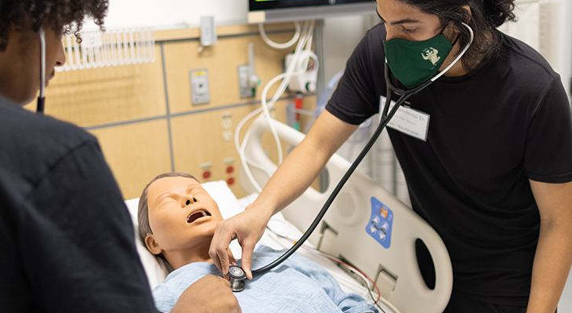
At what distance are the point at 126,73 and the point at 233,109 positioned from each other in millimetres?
494

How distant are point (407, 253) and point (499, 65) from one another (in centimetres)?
55

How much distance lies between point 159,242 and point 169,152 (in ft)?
2.64

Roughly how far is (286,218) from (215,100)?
2.17 ft

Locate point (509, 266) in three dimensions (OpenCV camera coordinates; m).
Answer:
(0.53, 0.26, 1.40)

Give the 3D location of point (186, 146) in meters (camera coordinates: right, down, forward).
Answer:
(-0.41, -0.04, 2.33)

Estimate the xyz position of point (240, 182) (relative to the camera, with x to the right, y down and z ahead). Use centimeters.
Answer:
(-20, 11, 249)

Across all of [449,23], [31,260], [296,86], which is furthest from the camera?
[296,86]

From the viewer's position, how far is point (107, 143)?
213 cm

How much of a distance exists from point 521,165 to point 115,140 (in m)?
1.45

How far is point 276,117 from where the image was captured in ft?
8.37

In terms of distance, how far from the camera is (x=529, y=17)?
2.25m

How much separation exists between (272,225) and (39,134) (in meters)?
1.42

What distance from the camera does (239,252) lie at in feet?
5.30

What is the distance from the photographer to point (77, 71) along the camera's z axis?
6.64ft

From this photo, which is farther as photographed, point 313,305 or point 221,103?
point 221,103

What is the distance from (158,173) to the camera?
7.52 feet

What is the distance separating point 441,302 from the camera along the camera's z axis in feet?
4.69

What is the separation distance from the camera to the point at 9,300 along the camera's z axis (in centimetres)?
57

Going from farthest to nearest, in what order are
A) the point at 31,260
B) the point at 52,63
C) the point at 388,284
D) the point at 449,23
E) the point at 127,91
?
the point at 127,91, the point at 388,284, the point at 449,23, the point at 52,63, the point at 31,260

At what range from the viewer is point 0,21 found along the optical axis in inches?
23.7

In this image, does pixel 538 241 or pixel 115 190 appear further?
pixel 538 241

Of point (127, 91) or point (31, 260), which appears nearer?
point (31, 260)
